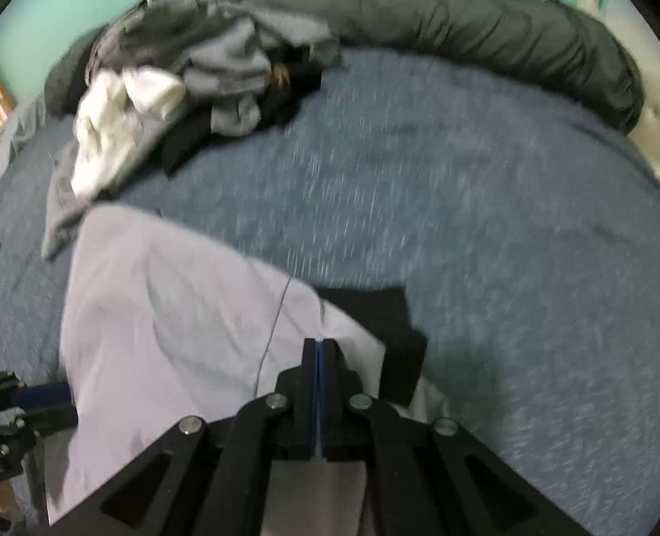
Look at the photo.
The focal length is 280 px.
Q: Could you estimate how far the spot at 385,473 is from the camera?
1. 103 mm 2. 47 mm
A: 2. 47 mm
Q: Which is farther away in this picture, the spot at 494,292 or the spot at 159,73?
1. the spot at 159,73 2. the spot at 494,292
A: 1. the spot at 159,73
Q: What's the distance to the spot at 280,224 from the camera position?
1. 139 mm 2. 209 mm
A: 2. 209 mm
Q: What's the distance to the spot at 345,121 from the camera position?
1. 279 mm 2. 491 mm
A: 1. 279 mm
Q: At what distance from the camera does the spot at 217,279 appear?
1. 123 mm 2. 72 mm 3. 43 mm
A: 1. 123 mm
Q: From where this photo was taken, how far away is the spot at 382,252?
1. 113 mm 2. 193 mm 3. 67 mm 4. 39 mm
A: 2. 193 mm
